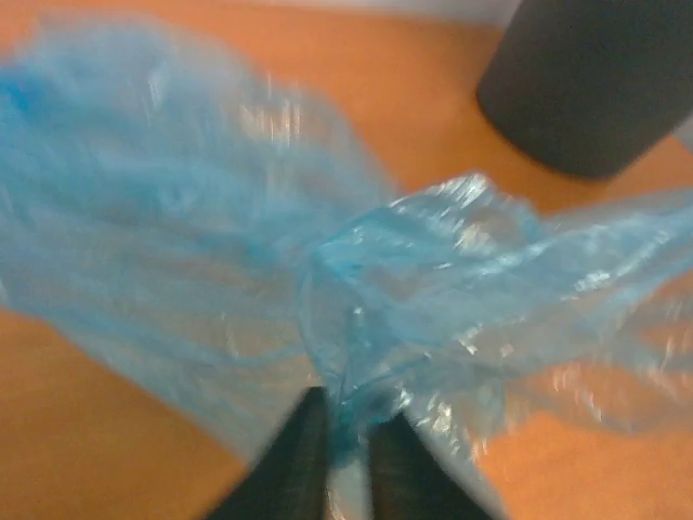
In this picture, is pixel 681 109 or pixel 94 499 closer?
pixel 94 499

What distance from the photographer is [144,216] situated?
10.49 inches

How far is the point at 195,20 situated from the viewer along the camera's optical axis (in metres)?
0.421

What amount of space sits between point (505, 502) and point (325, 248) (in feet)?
0.599

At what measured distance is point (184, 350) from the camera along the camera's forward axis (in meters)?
0.227

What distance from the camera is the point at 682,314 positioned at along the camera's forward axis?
0.356 metres

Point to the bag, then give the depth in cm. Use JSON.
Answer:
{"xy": [216, 216], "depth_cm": 28.0}

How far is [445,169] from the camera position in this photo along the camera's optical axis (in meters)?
0.387

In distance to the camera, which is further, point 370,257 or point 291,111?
point 291,111

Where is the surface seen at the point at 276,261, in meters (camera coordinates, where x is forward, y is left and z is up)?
(0.275, 0.043, 0.000)

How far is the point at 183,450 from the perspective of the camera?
0.202 metres

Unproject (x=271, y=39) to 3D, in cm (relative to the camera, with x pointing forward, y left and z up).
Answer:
(43.8, 7.5, 23.1)

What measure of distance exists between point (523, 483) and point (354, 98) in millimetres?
350

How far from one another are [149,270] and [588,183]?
0.425 m

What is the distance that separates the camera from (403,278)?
0.293 meters

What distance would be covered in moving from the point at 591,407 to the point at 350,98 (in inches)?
13.02

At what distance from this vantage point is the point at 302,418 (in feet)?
0.245

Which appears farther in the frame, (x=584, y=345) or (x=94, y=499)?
(x=584, y=345)
